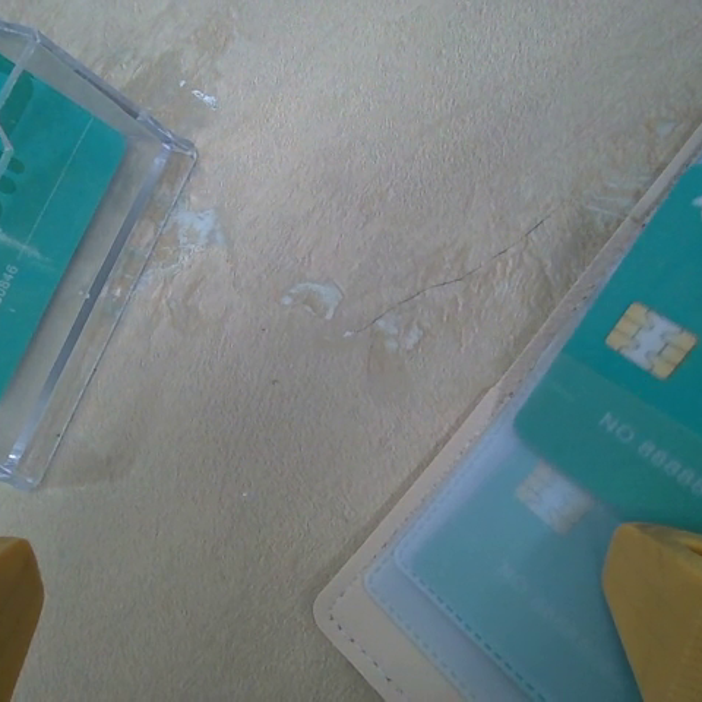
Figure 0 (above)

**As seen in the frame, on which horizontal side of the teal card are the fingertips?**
Left.

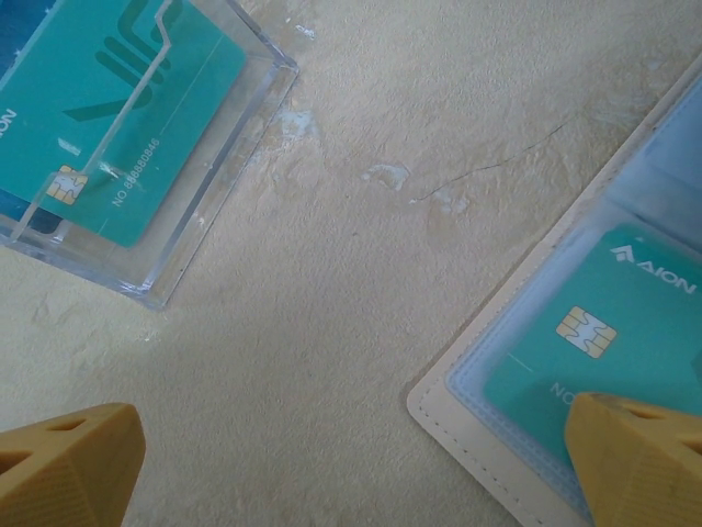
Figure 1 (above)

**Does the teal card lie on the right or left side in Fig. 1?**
Left.

